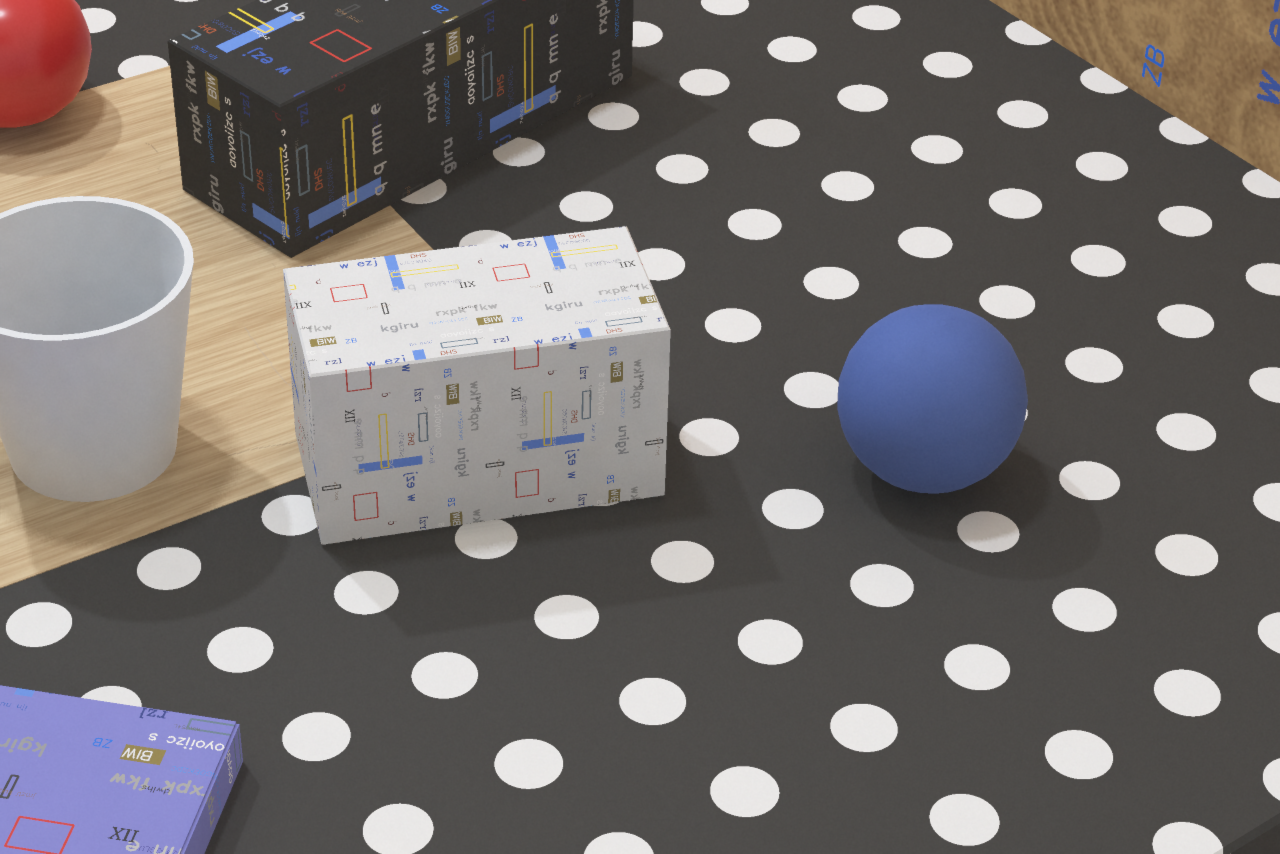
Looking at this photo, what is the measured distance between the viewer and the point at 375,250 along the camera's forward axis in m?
1.072

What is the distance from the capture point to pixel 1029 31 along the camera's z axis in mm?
1215

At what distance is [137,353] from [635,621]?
190 millimetres

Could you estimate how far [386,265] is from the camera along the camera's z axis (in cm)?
93.6

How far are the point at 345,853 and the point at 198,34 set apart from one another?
0.377 meters

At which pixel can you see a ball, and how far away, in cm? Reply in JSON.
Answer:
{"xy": [932, 398], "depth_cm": 91.9}

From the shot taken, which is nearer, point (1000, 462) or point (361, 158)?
point (1000, 462)

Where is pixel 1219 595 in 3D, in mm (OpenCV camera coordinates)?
(199, 58, 925)

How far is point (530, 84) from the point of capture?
1.126 meters

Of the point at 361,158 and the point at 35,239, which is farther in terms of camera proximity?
the point at 361,158

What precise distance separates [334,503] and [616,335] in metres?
0.113

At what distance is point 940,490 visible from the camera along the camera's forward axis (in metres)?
0.944

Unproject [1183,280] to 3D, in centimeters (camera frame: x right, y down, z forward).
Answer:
(21.5, -5.8, 106.8)

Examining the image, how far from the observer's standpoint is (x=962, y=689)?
34.92 inches

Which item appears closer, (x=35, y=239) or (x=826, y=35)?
(x=35, y=239)

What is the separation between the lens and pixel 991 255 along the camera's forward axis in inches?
42.48

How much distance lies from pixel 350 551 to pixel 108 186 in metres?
0.250

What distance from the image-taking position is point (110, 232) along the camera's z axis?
3.141ft
